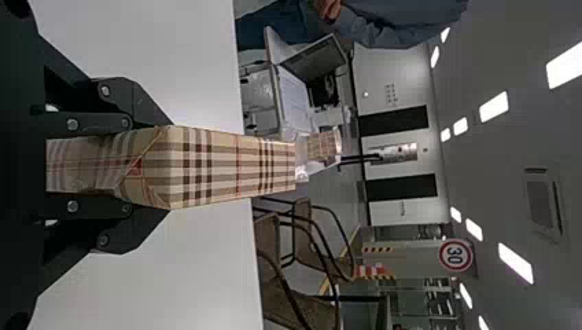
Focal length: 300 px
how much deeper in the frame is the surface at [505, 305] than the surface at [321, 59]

3.7m

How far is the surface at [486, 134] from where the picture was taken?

4.9m

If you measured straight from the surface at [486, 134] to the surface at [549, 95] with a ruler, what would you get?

1.9m

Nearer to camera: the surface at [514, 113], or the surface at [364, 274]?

The surface at [514, 113]

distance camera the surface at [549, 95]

3.1m

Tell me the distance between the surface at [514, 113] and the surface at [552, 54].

1.1m

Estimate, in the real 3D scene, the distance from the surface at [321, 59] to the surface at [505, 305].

5.8m

